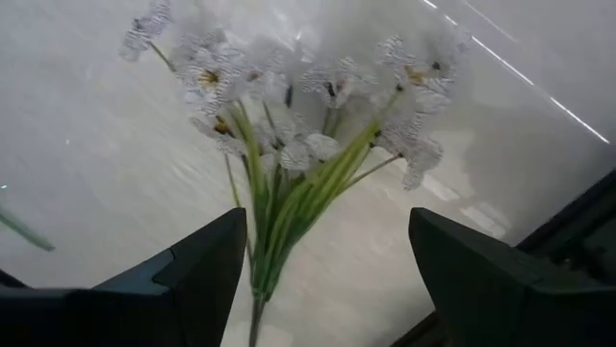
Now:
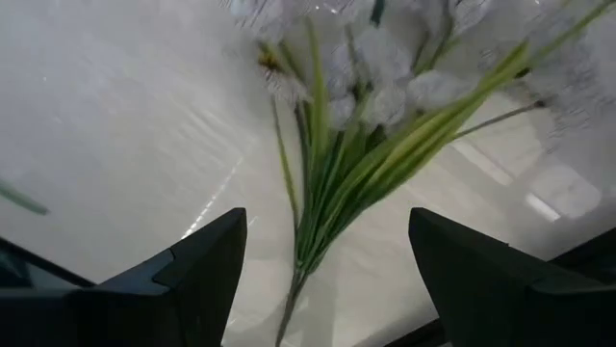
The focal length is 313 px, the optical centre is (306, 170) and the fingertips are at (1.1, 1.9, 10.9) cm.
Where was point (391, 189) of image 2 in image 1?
[313, 219]
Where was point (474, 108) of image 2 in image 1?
[361, 157]
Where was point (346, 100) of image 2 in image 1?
[271, 154]
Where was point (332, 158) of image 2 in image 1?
[272, 196]
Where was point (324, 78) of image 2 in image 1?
[255, 140]
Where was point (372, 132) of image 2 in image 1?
[297, 175]
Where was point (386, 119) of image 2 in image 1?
[295, 166]
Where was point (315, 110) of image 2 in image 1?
[251, 161]
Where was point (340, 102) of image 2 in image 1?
[267, 156]
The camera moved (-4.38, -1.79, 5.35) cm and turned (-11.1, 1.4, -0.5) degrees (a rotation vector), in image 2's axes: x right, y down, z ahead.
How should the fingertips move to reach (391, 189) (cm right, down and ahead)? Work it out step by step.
Match in image 1: (313, 219)
Lens distortion: small
Without the rotation = (313, 219) rotated by (11.1, -1.4, 0.5) degrees = (305, 158)
Disparity in x = 305 - 391 = -86 px
Pixels from centre = 305 - 306 = -1 px
Depth = (focal length · move right - pixels from centre · move ahead) / disparity = (313 · (-4.38) - (-1) · 5.35) / (-86) = (-1370.94 - (-5.35)) / (-86) = -1365.59 / (-86) = 15.9 cm
Right of the camera = (x - centre x) · depth / focal length = (391 - 306) · 15.9 / 313 = 4.3 cm
Down from the camera = (y - centre y) · depth / focal length = (189 - 170) · 15.9 / 313 = 1.0 cm
From the fingertips = (right, down, depth) - fingertips = (4.3, 1.0, 15.9) - (1.1, 1.9, 10.9) = (3.2, -0.9, 5.0) cm
Between the fingers? no
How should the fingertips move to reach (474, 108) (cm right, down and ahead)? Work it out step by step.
Match in image 1: (361, 157)
Lens distortion: small
Without the rotation = (361, 157) rotated by (11.1, -1.4, 0.5) degrees = (355, 96)
Disparity in x = 355 - 474 = -119 px
Pixels from centre = 355 - 306 = 49 px
Depth = (focal length · move right - pixels from centre · move ahead) / disparity = (313 · (-4.38) - 49 · 5.35) / (-119) = (-1370.94 - 262.15) / (-119) = -1633.09 / (-119) = 13.7 cm
Right of the camera = (x - centre x) · depth / focal length = (474 - 306) · 13.7 / 313 = 7.4 cm
Down from the camera = (y - centre y) · depth / focal length = (108 - 170) · 13.7 / 313 = -2.7 cm
From the fingertips = (right, down, depth) - fingertips = (7.4, -2.7, 13.7) - (1.1, 1.9, 10.9) = (6.3, -4.6, 2.8) cm
Between the fingers? no
